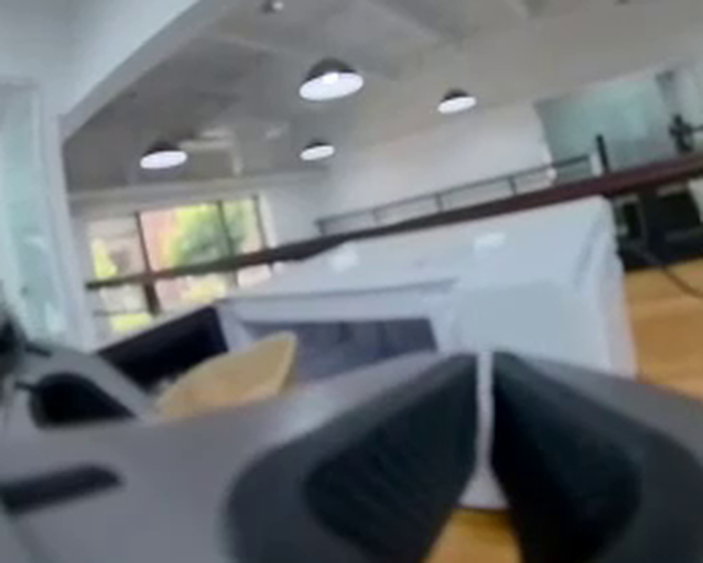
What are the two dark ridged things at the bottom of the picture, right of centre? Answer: They look like the fingers of the gripper.
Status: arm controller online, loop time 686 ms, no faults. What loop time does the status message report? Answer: 686 ms
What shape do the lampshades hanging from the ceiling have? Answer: They are rounded, like shallow domes.
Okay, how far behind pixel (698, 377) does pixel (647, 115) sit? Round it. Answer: Pixel (647, 115) is 3.4 metres farther back.
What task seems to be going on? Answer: The gripper seems to be working at an open white microwave, perhaps putting something in or taking something out.
